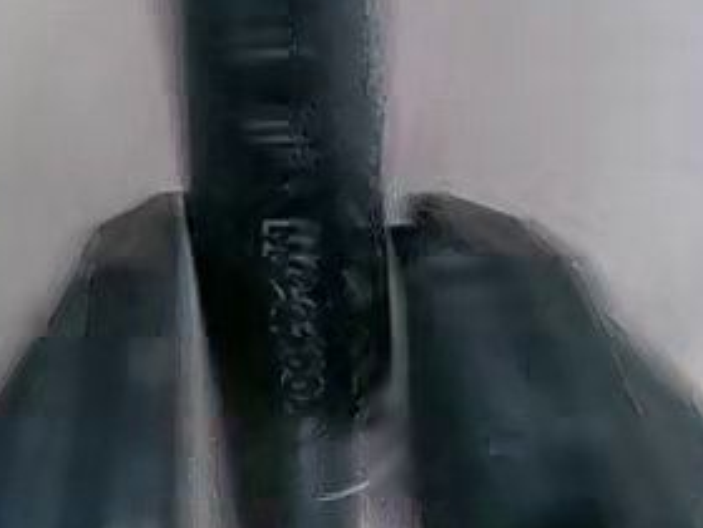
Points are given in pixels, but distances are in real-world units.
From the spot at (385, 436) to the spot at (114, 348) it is 3 centimeters.
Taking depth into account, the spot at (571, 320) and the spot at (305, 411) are 3 centimeters apart.
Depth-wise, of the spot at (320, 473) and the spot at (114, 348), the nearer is the spot at (114, 348).
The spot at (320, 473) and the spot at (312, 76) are 4 centimeters apart.
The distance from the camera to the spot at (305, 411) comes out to 9 centimeters.
